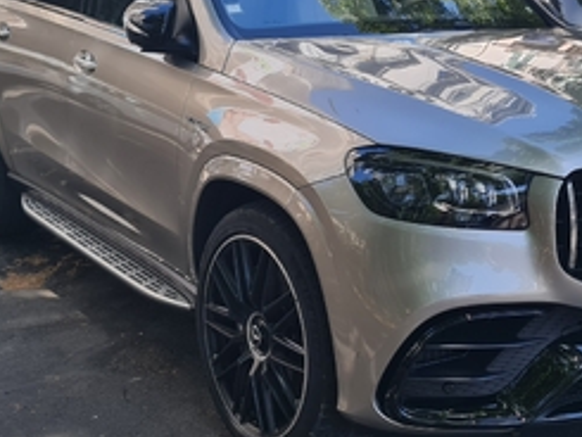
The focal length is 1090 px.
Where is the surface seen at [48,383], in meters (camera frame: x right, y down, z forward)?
(-0.94, 0.64, 4.48)

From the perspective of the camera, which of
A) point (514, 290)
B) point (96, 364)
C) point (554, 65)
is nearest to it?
point (514, 290)

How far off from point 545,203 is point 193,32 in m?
1.60

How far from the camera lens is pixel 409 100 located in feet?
10.9

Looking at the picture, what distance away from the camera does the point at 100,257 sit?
15.5ft

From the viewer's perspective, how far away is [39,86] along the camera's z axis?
204 inches

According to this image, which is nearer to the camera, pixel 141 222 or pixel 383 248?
pixel 383 248

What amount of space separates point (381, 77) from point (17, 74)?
98.7 inches

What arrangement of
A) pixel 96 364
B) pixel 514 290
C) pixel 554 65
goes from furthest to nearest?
pixel 96 364, pixel 554 65, pixel 514 290

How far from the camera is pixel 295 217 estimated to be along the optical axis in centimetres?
335

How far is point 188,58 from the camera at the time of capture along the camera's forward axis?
13.2 ft

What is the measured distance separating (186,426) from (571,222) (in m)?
1.72

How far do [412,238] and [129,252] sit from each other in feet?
5.97

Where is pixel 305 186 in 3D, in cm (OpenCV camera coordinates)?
(5, -10, 332)

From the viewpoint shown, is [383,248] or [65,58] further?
[65,58]

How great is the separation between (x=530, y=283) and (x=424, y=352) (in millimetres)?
365

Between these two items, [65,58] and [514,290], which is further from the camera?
[65,58]

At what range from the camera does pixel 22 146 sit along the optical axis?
5522 mm

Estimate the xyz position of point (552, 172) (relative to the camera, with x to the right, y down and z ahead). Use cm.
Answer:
(74, -13, 303)

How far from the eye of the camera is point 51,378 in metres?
4.53

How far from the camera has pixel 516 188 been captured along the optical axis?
3.06m

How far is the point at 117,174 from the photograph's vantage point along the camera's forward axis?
454 cm

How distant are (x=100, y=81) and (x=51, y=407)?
4.29 feet
